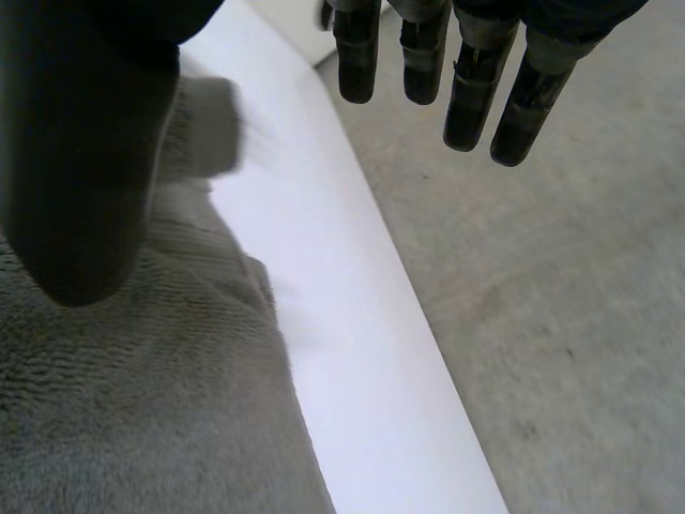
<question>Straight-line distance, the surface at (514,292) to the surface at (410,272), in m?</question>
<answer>0.166</answer>
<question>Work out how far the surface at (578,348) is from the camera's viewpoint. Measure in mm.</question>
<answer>566</answer>
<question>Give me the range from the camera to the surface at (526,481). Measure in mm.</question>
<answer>567</answer>
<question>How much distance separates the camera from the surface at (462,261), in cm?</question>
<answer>66.8</answer>
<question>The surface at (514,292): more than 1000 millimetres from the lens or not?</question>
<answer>nope</answer>
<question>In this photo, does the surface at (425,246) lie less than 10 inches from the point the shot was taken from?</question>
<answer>nope</answer>
